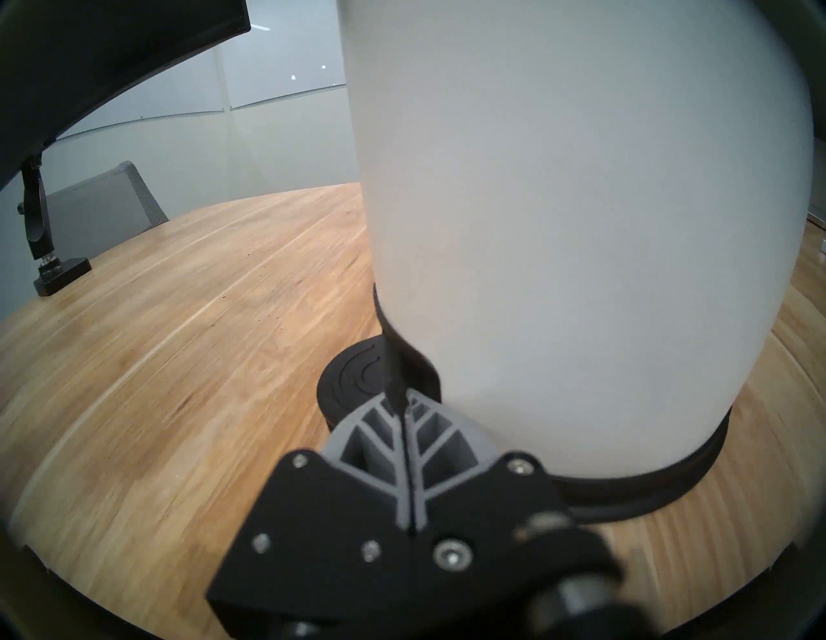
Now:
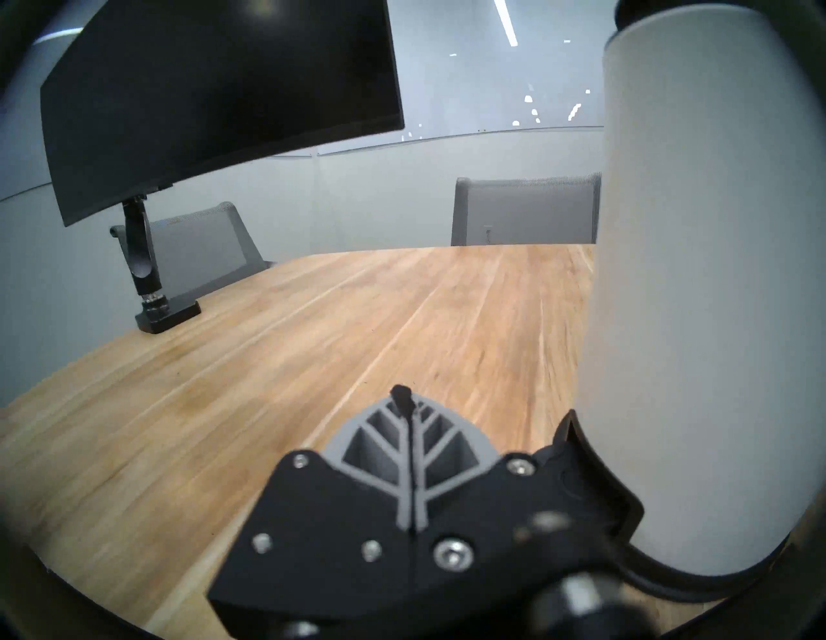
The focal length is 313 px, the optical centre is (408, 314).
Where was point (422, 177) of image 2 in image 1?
[344, 124]
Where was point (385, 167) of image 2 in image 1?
[303, 116]
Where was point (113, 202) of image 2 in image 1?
[14, 171]
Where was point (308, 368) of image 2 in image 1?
[172, 294]
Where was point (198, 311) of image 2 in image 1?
[89, 267]
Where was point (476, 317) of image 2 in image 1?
[360, 232]
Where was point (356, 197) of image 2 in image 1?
[275, 150]
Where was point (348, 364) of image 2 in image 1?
[214, 285]
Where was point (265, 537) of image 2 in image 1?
on the gripper
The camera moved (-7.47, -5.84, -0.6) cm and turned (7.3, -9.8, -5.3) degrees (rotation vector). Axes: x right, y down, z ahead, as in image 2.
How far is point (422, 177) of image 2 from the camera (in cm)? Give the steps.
In image 1: (344, 124)
Lens distortion: too large to triangulate
Depth ≈ 254.4 cm
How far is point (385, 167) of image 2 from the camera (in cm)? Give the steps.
In image 1: (303, 116)
Lens distortion: too large to triangulate
Depth ≈ 258.6 cm
